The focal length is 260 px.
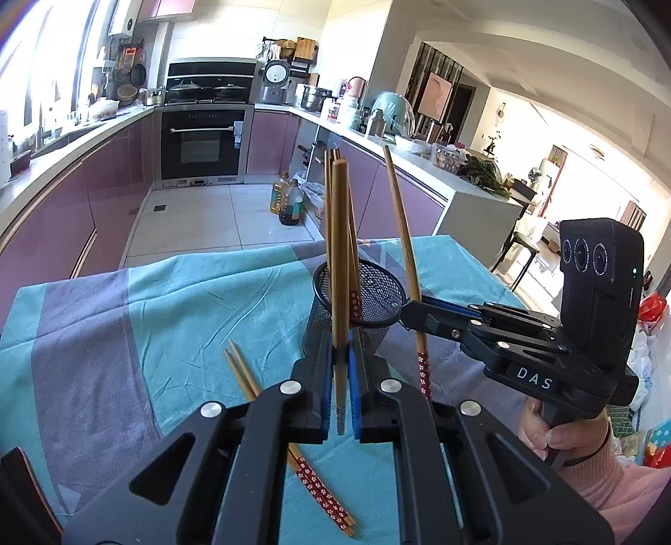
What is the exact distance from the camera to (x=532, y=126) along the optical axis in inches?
137.14

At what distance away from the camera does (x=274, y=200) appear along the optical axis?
186.9 cm

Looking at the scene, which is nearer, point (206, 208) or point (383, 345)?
point (383, 345)

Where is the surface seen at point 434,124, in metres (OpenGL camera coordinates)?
(0.521, 0.793, -1.162)

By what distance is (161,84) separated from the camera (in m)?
1.491

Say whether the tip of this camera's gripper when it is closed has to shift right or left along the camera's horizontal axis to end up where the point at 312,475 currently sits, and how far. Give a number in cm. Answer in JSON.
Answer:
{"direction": "left", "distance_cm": 2.1}

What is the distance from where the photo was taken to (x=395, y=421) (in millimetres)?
67

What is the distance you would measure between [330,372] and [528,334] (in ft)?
0.485

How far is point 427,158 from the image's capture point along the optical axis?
3.449ft

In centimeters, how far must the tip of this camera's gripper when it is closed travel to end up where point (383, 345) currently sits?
18.9

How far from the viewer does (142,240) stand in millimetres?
1315

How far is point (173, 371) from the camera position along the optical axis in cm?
20.4

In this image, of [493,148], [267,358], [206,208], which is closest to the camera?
[267,358]

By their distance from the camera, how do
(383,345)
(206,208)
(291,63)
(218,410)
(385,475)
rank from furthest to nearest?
(291,63)
(206,208)
(383,345)
(385,475)
(218,410)

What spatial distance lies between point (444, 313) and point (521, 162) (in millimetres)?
5751

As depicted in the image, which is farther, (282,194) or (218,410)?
(282,194)

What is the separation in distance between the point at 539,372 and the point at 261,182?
2.523 meters

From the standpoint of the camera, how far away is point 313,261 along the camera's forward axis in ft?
1.272

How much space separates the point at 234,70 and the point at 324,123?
1.346 m

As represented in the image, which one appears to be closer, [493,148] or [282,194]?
[282,194]

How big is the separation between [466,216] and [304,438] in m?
0.900

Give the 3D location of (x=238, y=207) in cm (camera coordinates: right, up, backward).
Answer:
(-78.2, 50.8, -188.8)

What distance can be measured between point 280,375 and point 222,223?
1.671 meters

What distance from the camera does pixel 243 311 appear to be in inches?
11.37

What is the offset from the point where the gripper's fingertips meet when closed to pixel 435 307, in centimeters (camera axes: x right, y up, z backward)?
(6.1, 1.2, -2.0)

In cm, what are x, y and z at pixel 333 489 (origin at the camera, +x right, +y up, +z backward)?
(-0.4, -18.5, -16.1)

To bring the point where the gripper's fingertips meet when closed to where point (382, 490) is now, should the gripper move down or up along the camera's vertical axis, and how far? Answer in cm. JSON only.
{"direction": "down", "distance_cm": 16.0}
